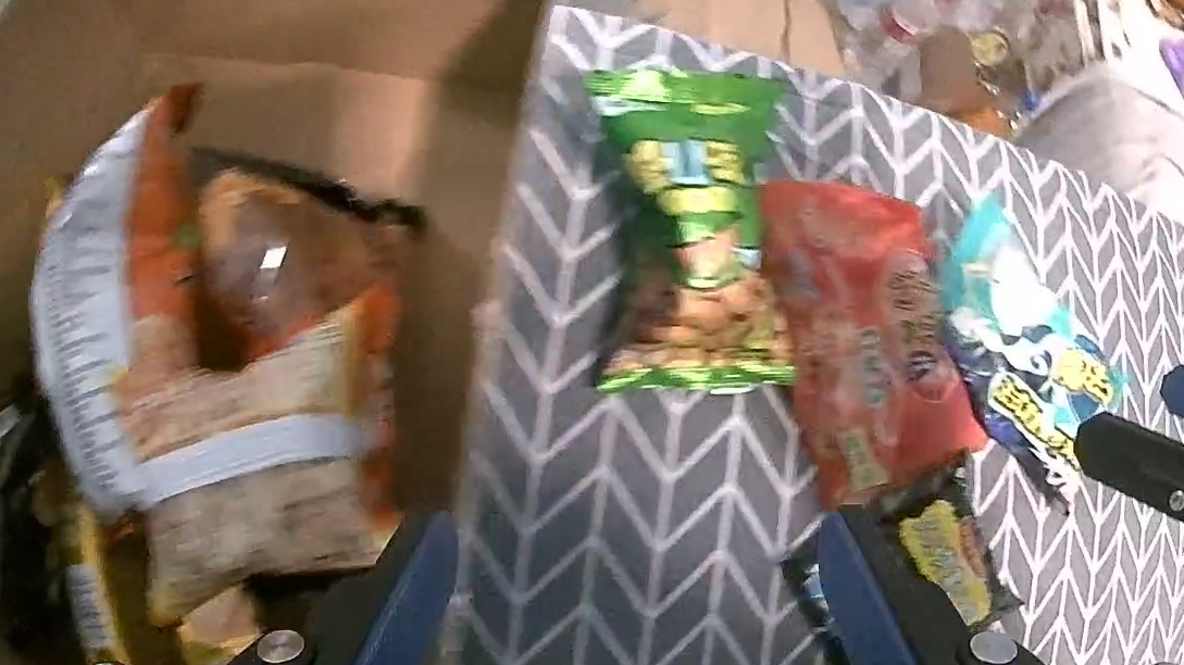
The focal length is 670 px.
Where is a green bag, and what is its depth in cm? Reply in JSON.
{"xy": [690, 237], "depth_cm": 23.6}
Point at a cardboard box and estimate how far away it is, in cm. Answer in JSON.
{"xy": [288, 30], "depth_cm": 24.4}
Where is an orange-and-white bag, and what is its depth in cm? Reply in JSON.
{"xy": [245, 435], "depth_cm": 12.7}
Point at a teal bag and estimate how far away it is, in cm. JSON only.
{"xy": [1018, 336], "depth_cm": 29.0}
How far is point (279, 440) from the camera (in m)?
0.13
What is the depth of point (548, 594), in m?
0.25
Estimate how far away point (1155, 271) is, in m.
0.36
